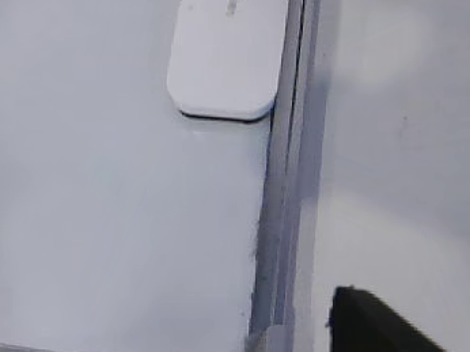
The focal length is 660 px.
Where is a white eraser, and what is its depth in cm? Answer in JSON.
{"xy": [228, 41], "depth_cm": 36.5}
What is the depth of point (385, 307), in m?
0.109
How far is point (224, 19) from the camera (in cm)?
37.0
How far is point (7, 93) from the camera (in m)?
0.403
